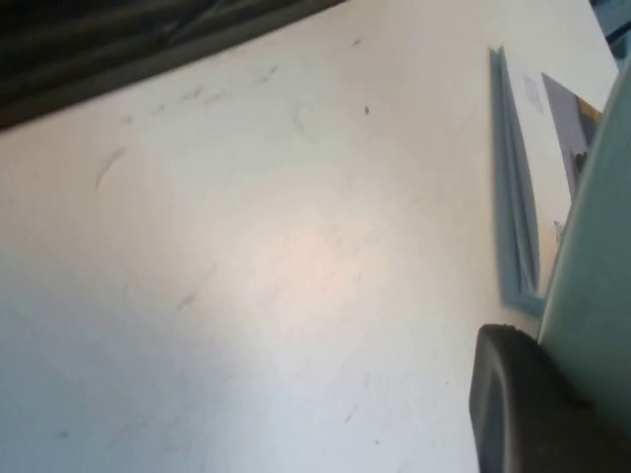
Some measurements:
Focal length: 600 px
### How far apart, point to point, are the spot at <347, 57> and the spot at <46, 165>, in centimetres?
About 20.0 cm

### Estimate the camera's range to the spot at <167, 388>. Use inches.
About 9.7 in

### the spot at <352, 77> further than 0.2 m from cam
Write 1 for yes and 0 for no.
1

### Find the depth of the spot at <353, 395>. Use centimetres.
About 30.3 cm

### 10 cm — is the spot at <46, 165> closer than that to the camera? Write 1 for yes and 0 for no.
0

